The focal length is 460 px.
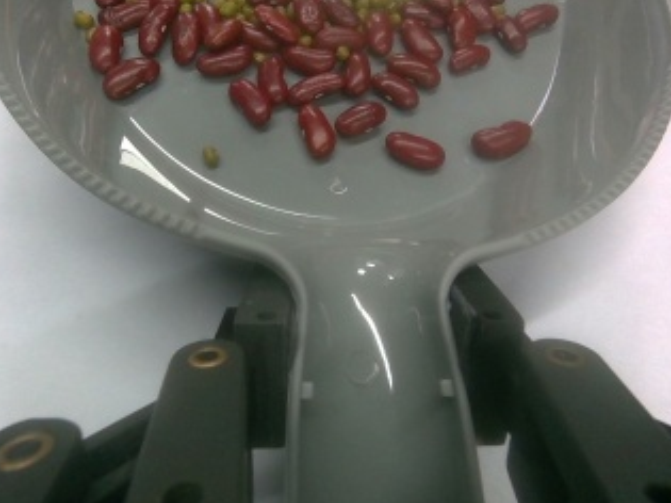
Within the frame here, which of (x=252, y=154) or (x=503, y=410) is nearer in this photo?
(x=503, y=410)

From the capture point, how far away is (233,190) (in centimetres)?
10.6

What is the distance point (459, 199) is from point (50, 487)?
0.328 ft

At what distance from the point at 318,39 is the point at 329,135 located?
0.040 meters

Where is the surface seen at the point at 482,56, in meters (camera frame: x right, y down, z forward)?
(0.046, -0.061, 0.148)

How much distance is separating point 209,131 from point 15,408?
0.079m

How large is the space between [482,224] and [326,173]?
0.129 ft

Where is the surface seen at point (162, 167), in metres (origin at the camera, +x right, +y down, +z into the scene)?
(-0.041, -0.020, 0.107)

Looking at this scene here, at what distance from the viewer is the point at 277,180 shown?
11.0 cm

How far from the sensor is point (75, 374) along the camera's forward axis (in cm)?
10.5

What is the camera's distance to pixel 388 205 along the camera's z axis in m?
0.112

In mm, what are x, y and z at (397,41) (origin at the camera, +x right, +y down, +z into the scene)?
(20, -69, 152)

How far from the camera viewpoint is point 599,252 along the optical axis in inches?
5.44

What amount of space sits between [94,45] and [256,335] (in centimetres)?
9.9

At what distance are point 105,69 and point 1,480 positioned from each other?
10.5 centimetres

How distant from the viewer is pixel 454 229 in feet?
0.361

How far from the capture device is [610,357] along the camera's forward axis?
0.123 m

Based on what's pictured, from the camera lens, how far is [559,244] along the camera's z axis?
0.453 feet

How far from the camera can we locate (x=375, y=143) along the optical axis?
0.122m

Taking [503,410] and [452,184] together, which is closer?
[503,410]
